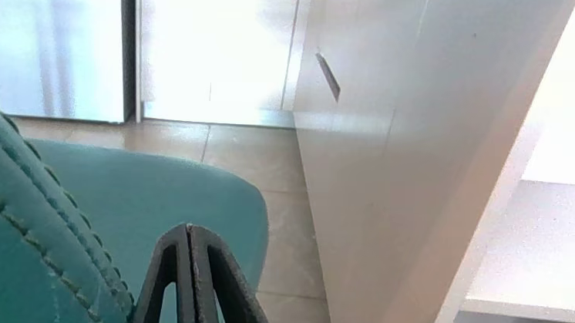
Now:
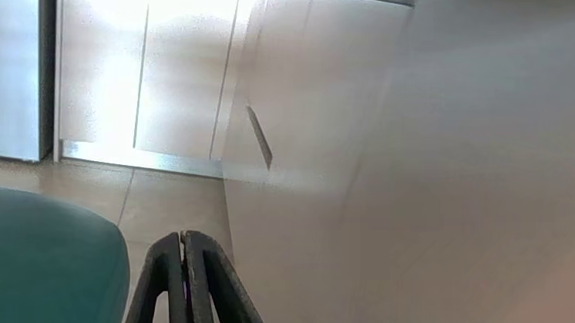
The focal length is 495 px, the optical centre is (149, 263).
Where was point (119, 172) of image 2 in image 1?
[196, 128]
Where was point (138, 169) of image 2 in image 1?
[214, 124]
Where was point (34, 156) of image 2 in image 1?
[119, 118]
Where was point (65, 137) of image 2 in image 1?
[146, 99]
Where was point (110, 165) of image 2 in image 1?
[188, 122]
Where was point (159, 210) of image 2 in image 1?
[235, 159]
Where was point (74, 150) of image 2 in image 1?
[151, 110]
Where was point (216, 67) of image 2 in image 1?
[285, 20]
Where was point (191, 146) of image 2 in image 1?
[264, 98]
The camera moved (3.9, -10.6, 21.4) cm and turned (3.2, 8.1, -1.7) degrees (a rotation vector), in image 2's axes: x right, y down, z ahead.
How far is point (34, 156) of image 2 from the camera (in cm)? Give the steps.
Match in image 1: (119, 118)
Lens distortion: small
With the camera's turn undone = (119, 118) rotated by (-3.2, -8.1, 1.7) degrees = (53, 143)
Parallax in x = 53 − 34 = 19 px
Pixels from centre = 53 − 149 = -96 px
Depth = (focal length × move right − pixels from centre × move ahead) ÷ parallax = (495 × 3.9 − (-96) × 21.4) ÷ 19 = (1930.5 − (-2054.4)) ÷ 19 = 3984.9 ÷ 19 = 209.7 cm
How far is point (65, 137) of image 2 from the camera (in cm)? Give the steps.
Match in image 1: (146, 99)
Lens distortion: small
With the camera's turn undone = (146, 99) rotated by (-3.2, -8.1, 1.7) degrees = (81, 127)
Parallax in x = 81 − 65 = 16 px
Pixels from centre = 81 − 149 = -68 px
Depth = (focal length × move right − pixels from centre × move ahead) ÷ parallax = (495 × 3.9 − (-68) × 21.4) ÷ 16 = (1930.5 − (-1455.2)) ÷ 16 = 3385.7 ÷ 16 = 211.6 cm
